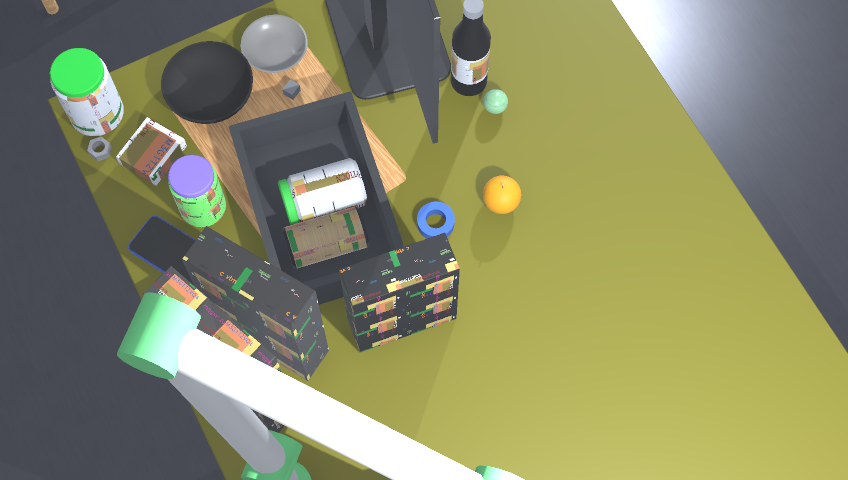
pixel (77, 401) compared to the nut at (97, 143), nearer: nut at (97, 143)
the box at (401, 292) distance to camera (meters): 1.84
the jar at (86, 91) distance from lens (meters): 2.03
